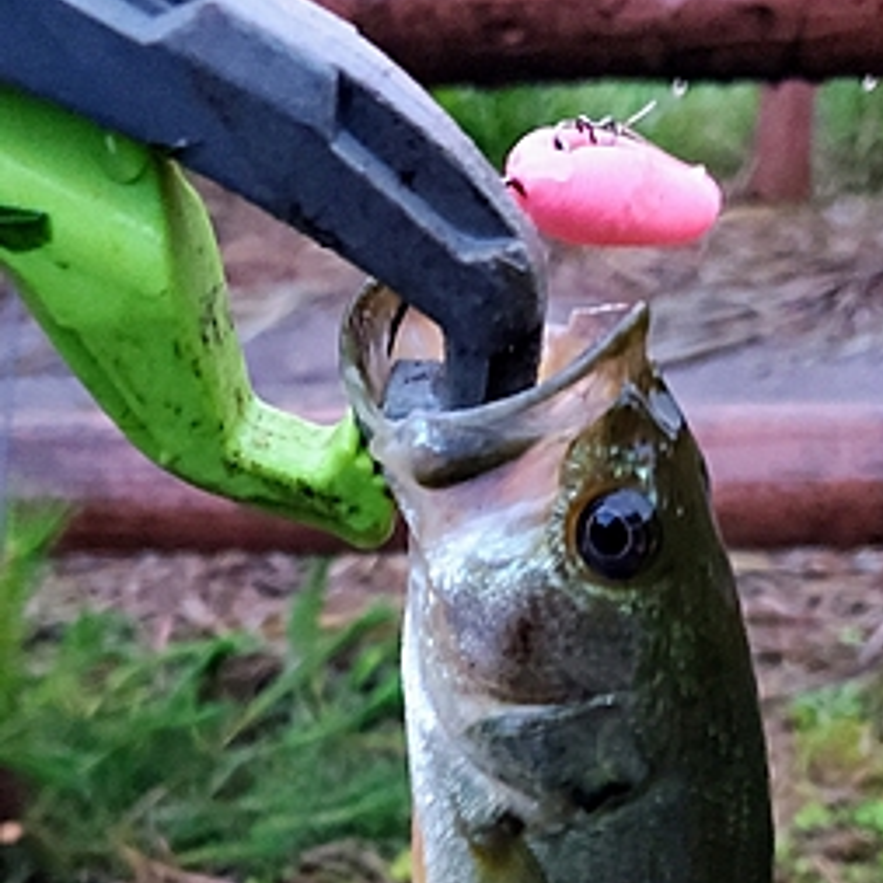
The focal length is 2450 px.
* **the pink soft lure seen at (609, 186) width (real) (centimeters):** 3
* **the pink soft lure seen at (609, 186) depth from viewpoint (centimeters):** 53
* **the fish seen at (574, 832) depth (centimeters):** 58
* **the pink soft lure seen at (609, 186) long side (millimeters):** 46
